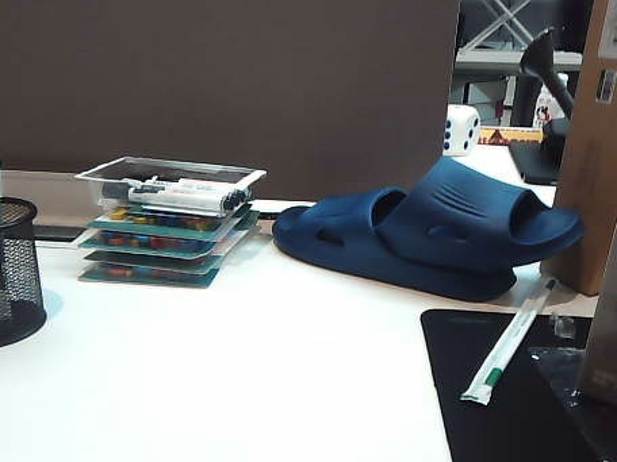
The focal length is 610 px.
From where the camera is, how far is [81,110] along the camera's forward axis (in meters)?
0.778

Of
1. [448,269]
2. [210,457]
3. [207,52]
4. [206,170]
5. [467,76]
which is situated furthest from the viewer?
[467,76]

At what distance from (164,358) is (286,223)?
26.0cm

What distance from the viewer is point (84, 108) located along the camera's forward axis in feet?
2.548

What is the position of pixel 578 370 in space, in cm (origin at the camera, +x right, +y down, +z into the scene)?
(20.3, 10.5, 45.6)

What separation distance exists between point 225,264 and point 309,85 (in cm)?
24.8

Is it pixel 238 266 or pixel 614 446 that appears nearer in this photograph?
pixel 614 446

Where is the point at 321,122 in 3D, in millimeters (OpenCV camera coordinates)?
(16, -134, 764)

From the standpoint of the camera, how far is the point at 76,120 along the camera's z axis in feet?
2.570

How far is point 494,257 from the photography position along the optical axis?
1.821ft

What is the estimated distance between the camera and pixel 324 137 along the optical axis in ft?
2.526

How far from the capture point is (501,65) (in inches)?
148.62

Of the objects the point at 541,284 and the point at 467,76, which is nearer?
the point at 541,284

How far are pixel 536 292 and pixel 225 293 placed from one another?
0.297 meters

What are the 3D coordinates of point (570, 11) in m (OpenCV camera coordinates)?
(1.652, -1.385, 3.926)

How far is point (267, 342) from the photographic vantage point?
0.499 m

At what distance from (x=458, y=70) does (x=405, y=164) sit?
10.909ft

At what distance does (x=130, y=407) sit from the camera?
1.359 feet

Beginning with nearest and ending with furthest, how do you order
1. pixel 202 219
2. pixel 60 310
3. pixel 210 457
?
pixel 210 457 < pixel 60 310 < pixel 202 219

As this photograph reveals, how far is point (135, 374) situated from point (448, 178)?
334mm

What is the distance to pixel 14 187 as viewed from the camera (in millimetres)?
775

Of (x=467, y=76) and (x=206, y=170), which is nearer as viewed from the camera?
(x=206, y=170)

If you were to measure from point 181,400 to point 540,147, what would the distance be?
943 millimetres
